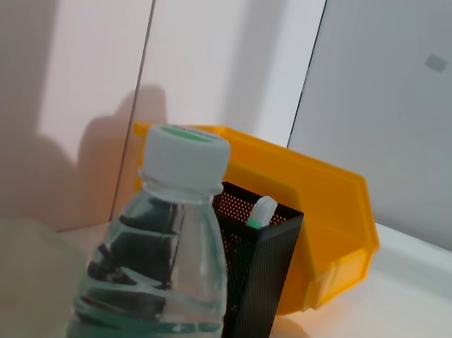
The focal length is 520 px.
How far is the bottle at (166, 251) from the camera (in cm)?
20.1
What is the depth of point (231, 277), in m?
0.33
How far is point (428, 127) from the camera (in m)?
0.81
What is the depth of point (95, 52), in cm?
46.3
